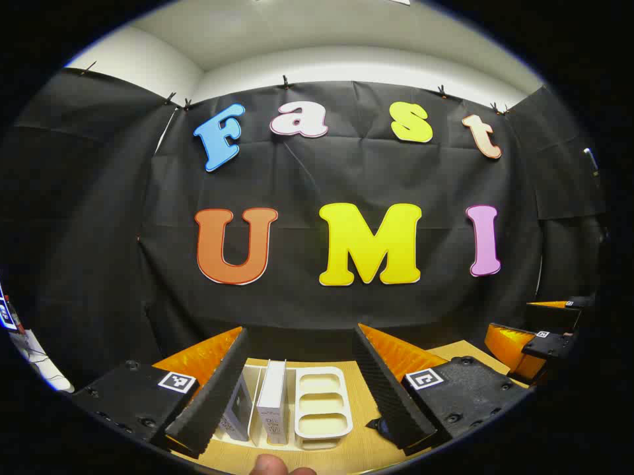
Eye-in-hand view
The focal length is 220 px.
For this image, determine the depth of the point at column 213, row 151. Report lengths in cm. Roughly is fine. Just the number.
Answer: 64
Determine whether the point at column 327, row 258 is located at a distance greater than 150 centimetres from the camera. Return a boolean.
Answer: False
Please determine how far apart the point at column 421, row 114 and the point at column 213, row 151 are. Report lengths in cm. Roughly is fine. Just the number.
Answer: 85
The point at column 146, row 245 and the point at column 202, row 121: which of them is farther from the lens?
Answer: point at column 202, row 121
